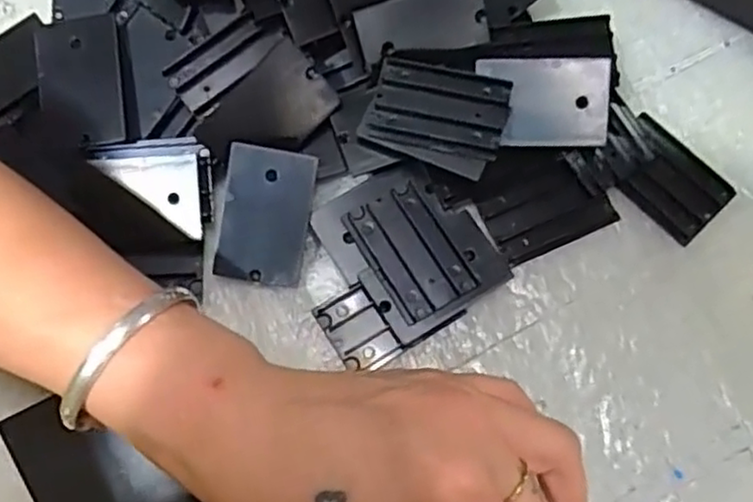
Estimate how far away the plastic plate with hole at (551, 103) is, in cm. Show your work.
Edges: (475, 72), (611, 72)
Physical size ≈ 5.7 cm
Size in pixels = 611 - 475 = 136 px
Focal length ≈ 690 px
Depth = focal length * physical size / size in pixels = 690 * 5.7 / 136 = 28.9 cm
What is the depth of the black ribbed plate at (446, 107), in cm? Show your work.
Edges: (373, 93), (507, 123)
Physical size ≈ 5.7 cm
Size in pixels = sqrt((507 - 373)^2 + (123 - 93)^2) = 137 px
Depth = focal length * physical size / size in pixels = 690 * 5.7 / 137 = 28.7 cm
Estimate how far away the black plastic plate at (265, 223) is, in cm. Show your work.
Edges: (274, 149), (251, 284)
Physical size ≈ 5.7 cm
Size in pixels = sqrt((274 - 251)^2 + (284 - 149)^2) = 137 px
Depth = focal length * physical size / size in pixels = 690 * 5.7 / 137 = 28.7 cm
